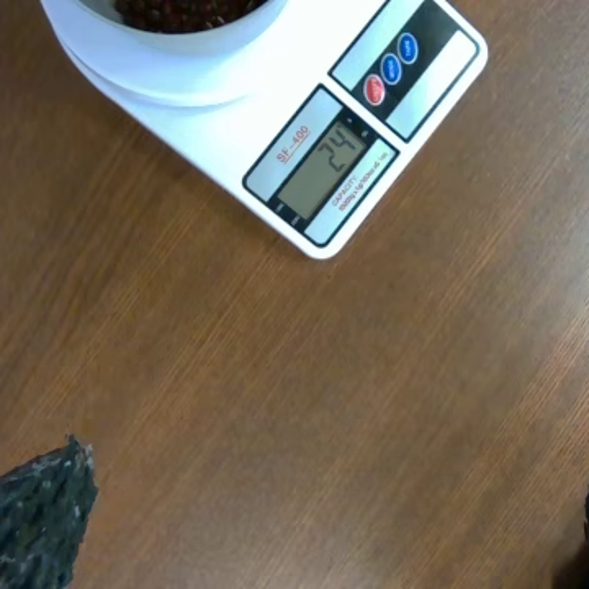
the scale near x=349, y=148 distance to camera: 28.3 centimetres
